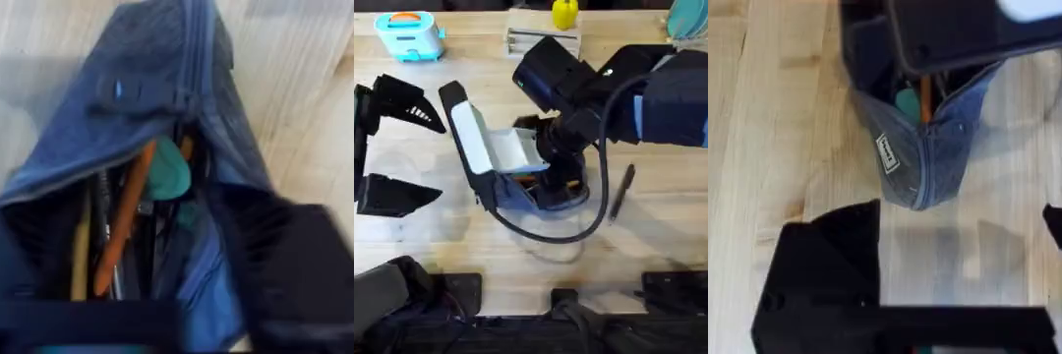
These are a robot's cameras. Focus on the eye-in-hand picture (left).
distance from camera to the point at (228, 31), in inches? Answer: Around 9.4 inches
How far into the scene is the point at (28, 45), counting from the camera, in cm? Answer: Around 21.1 centimeters
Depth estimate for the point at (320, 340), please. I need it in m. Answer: Around 0.110 meters
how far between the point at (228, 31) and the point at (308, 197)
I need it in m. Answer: Around 0.138 meters
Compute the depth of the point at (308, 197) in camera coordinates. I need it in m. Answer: Around 0.286 meters
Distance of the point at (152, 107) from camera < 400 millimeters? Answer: Yes
